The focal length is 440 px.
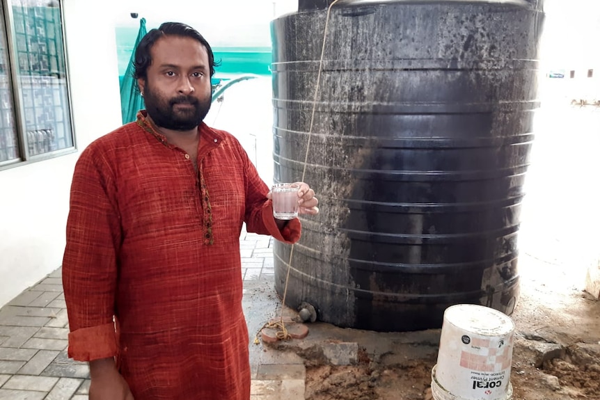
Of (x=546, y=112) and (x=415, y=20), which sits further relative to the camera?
(x=546, y=112)

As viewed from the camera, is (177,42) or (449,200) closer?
(177,42)

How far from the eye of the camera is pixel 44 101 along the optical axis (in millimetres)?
4555

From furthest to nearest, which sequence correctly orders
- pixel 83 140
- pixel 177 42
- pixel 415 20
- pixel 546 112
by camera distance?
pixel 546 112 → pixel 83 140 → pixel 415 20 → pixel 177 42

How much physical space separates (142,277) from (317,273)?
2.25 m

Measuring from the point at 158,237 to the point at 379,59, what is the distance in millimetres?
2206

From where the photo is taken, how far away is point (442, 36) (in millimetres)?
3010

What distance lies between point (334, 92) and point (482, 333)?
1.93 metres

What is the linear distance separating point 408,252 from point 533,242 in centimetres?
320

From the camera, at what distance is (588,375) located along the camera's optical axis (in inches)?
119

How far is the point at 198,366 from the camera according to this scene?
5.40ft

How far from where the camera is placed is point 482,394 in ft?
7.07

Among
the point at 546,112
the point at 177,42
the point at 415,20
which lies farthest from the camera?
the point at 546,112

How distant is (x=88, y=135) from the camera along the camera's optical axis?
5.43m

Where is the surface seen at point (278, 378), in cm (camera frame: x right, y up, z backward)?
(-15, -120, -296)

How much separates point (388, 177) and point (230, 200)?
5.86ft

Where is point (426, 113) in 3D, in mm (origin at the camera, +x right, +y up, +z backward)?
(883, 603, -3094)

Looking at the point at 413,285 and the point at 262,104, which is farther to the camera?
the point at 262,104

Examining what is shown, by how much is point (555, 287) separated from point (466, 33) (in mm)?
2793

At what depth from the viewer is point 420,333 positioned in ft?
11.2

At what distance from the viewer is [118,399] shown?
1.46 m

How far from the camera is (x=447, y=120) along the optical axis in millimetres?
3102

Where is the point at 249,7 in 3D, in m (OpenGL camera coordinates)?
(-0.87, 3.33, -7.64)
